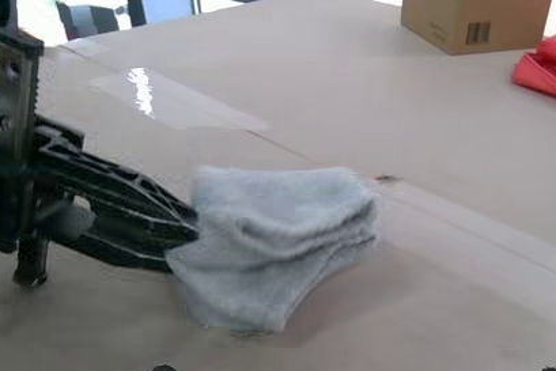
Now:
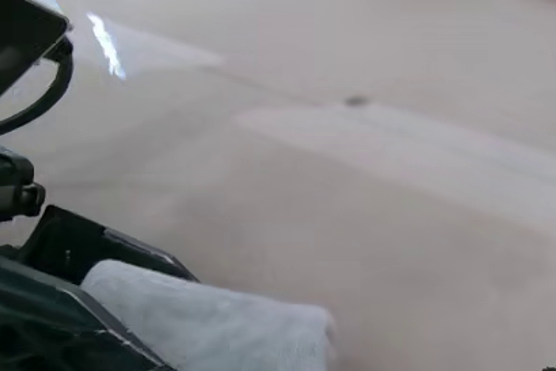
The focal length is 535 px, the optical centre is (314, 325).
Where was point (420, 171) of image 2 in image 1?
[436, 246]
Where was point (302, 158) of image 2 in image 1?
hidden
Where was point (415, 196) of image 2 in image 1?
[431, 267]
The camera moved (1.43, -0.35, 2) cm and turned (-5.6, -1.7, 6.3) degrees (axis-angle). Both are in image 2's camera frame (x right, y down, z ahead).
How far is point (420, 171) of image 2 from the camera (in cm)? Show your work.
In image 1: (436, 246)
Lens distortion: small
Without the rotation = (436, 246) rotated by (5.6, 1.7, -6.3) degrees = (443, 177)
Shift in x = 443 - 420 = 23 px
Pixels from centre = 443 - 314 = 129 px
Depth = (focal length * move right - pixels from centre * move ahead) / shift = (535 * 1.43 - 129 * 2) / 23 = (765.05 - 258) / 23 = 507.05 / 23 = 22.0 cm
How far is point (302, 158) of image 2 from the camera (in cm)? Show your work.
In image 1: hidden, so can't triangulate
Depth ~ 24.3 cm
